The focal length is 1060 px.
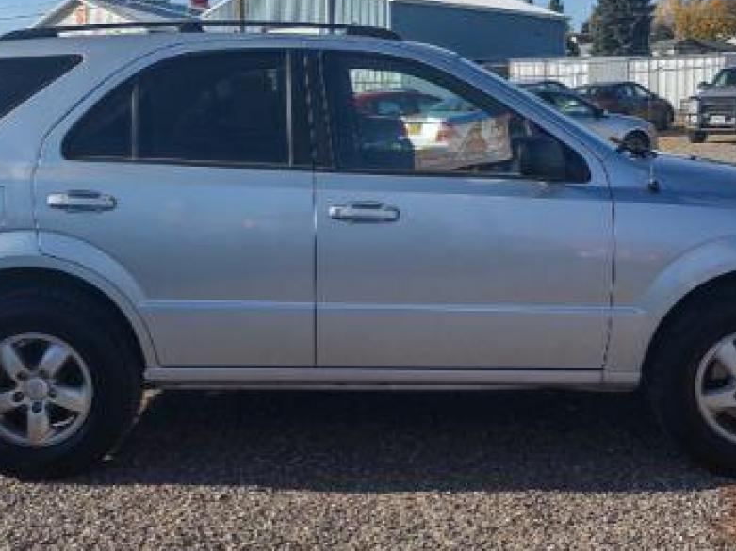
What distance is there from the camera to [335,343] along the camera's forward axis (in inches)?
172

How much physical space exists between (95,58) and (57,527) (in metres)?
1.93

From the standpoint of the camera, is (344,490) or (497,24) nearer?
(344,490)

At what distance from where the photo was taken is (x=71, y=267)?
4.32 metres

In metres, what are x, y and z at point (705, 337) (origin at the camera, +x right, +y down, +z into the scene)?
(1.35, 0.25, 4.26)

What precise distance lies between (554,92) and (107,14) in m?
23.5

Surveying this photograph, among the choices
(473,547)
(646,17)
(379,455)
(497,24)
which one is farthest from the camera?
(646,17)

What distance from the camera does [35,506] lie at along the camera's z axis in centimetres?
423

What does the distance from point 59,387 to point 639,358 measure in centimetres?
237

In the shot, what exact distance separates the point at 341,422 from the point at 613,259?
1.63 m

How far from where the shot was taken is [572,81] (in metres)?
40.5

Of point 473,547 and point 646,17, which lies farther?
point 646,17

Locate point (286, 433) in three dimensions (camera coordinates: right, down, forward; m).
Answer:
(-0.38, 0.74, 5.03)

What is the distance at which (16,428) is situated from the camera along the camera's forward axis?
4424 mm

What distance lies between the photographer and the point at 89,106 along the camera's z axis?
444 centimetres

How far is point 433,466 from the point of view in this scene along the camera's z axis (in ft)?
15.0

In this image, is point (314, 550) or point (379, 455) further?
point (379, 455)

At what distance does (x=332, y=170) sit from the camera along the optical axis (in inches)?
171

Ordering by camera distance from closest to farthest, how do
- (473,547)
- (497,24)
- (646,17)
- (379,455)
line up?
(473,547) → (379,455) → (497,24) → (646,17)

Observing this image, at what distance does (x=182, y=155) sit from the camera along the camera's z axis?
14.4ft

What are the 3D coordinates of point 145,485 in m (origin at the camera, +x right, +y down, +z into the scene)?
(-0.91, 0.85, 4.42)

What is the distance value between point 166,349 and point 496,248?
1.42 meters

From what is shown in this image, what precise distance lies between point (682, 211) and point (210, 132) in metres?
1.97
